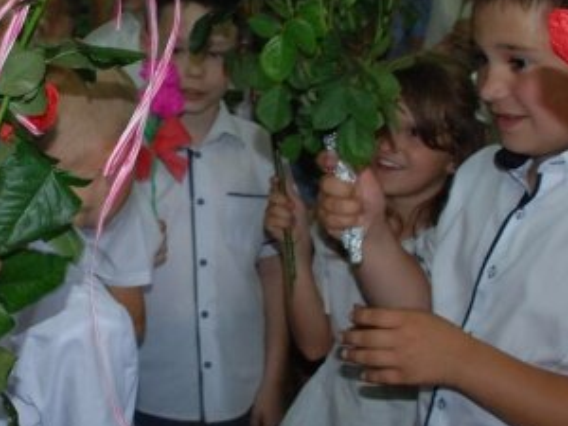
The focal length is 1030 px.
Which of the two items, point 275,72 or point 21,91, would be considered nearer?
point 21,91

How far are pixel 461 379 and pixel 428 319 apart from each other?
0.09 m

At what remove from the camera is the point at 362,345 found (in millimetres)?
1444

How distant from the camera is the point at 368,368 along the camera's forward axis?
1.45 metres

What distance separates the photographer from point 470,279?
1.59m

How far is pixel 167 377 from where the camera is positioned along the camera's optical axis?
2191 mm

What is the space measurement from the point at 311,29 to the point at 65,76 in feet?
1.08

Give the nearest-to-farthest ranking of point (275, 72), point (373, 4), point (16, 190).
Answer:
point (16, 190) → point (275, 72) → point (373, 4)

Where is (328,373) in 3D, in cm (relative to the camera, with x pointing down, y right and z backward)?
(30, 8, -197)

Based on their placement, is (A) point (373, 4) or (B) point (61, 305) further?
(A) point (373, 4)

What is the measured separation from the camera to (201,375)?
86.4 inches

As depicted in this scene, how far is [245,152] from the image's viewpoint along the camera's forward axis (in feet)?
7.53

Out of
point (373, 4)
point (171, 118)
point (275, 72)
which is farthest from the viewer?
point (171, 118)

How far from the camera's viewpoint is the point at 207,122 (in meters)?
2.28

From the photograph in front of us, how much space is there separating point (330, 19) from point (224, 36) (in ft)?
2.80

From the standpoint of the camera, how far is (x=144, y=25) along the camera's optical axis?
2599mm

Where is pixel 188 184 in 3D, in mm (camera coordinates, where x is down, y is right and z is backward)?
(-62, -208, -2221)

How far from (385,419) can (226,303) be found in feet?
1.64

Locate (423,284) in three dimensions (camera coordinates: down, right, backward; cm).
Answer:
(12, 22, -169)

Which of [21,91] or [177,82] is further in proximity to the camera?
[177,82]

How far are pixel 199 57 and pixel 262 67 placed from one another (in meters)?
0.75

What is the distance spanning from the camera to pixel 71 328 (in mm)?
1349

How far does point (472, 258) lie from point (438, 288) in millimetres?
81
